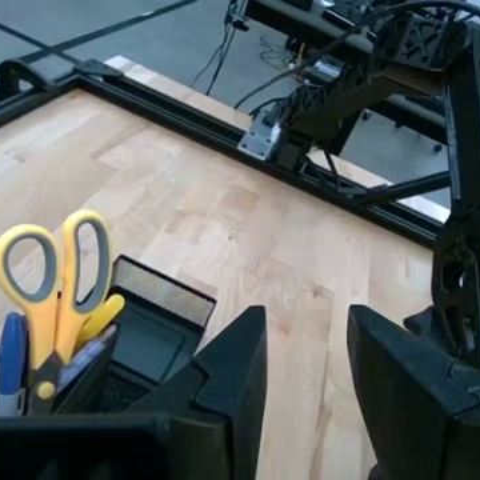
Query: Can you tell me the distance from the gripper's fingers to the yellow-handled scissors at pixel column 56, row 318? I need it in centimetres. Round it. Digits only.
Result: 21
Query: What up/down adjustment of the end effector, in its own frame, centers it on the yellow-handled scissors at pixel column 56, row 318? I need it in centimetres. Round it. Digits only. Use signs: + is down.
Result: 8
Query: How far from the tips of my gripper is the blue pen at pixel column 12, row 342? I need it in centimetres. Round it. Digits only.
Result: 20
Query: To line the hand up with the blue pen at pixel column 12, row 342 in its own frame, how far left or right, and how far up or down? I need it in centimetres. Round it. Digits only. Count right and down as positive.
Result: -15, 8
